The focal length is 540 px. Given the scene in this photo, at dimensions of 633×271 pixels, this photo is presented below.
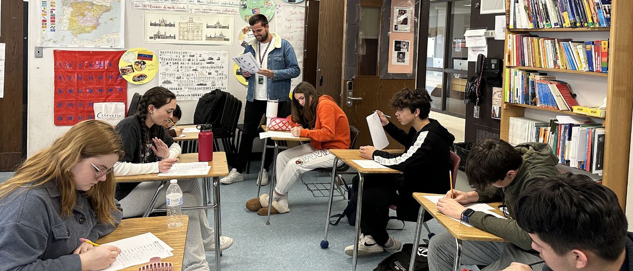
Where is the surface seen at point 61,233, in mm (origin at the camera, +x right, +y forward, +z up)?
(-777, 1625, -298)

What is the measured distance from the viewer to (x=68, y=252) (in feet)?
5.48

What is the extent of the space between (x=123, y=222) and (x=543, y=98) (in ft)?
10.2

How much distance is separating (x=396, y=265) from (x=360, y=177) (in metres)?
0.57

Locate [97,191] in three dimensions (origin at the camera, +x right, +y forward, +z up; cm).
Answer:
(-76, 185, -19)

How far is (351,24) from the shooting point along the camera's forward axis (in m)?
5.50

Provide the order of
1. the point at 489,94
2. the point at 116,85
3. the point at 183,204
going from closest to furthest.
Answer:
1. the point at 183,204
2. the point at 489,94
3. the point at 116,85

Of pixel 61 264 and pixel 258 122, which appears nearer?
pixel 61 264

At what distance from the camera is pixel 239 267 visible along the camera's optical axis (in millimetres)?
3359

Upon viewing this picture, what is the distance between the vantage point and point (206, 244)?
3.24 meters

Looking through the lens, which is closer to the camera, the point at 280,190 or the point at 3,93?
the point at 280,190

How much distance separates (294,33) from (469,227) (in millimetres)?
4556

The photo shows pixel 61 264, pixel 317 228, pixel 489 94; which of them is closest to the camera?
pixel 61 264

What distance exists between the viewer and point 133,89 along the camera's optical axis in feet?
19.5

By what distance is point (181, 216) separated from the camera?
7.09ft

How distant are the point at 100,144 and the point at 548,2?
10.7 feet

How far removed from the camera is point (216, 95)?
5.67m

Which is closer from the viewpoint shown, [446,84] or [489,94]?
[489,94]

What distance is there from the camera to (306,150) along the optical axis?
4531mm

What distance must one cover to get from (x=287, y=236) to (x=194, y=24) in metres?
3.08

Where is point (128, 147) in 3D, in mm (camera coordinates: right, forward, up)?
(-1016, 2906, -66)

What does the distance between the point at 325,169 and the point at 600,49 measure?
82.1 inches

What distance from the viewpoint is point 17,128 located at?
228 inches
